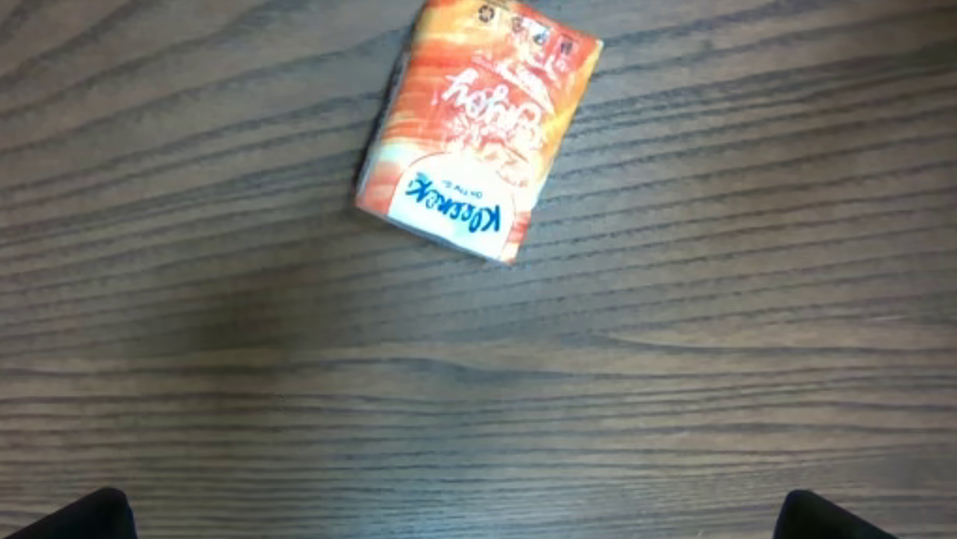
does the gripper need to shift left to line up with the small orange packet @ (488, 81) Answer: No.
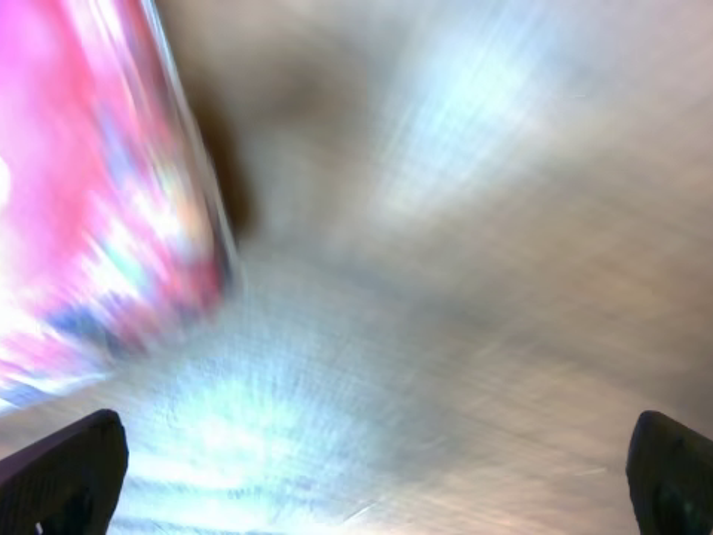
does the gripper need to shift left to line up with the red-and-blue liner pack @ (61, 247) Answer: Yes.
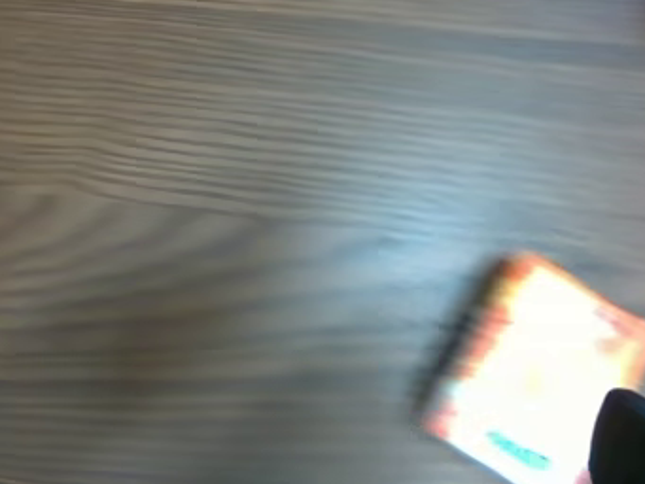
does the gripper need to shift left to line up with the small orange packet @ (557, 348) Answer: No.
